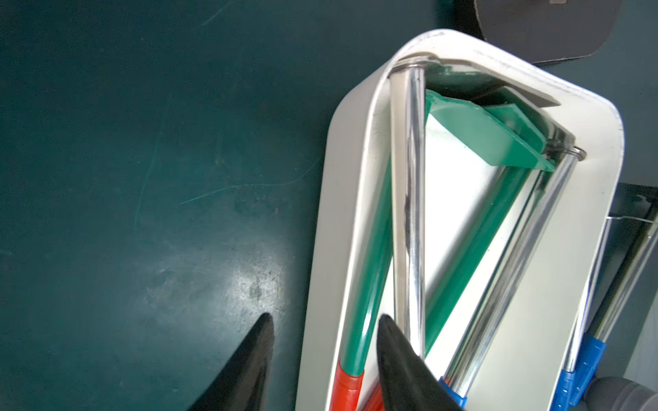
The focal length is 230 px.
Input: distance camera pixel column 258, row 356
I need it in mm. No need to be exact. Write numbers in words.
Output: seventy-four millimetres
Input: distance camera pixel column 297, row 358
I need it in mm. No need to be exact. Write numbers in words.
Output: two hundred nine millimetres
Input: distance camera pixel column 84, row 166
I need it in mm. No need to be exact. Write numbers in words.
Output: one hundred thirty-seven millimetres
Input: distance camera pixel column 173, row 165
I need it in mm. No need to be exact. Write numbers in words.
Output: one hundred fifty-three millimetres
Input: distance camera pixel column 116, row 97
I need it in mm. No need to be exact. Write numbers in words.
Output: one hundred thirty-seven millimetres
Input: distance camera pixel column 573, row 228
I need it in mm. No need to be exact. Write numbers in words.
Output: two hundred fifteen millimetres
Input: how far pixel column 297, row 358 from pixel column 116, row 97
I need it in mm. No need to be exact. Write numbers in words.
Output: two hundred twenty-nine millimetres
